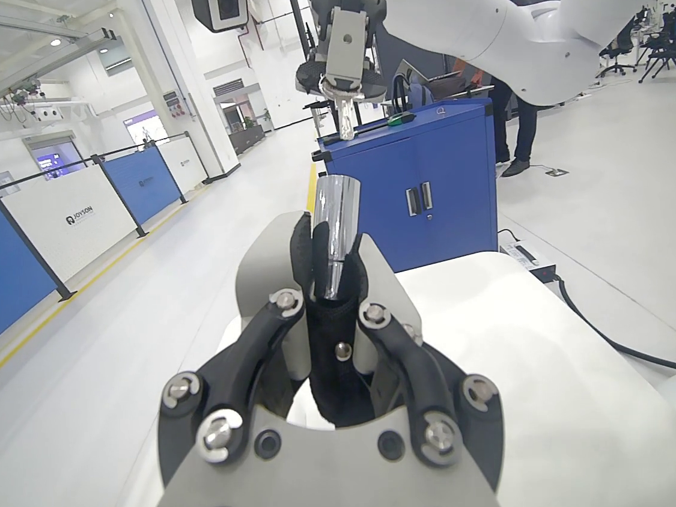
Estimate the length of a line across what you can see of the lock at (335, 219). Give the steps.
Physical size ≈ 5.2 cm
Edges: (330, 298), (338, 174)
Size in pixels = sqrt((338 - 330)^2 + (298 - 174)^2) = 124 px
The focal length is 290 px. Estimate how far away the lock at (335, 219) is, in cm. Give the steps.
Depth = focal length * physical size / size in pixels = 290 * 5.2 / 124 = 12.2 cm
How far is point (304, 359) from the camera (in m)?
0.094
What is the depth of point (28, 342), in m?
2.123
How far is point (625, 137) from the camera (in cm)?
244.2
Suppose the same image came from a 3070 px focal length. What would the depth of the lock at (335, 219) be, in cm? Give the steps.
Depth = focal length * physical size / size in pixels = 3070 * 5.2 / 124 = 128.7 cm
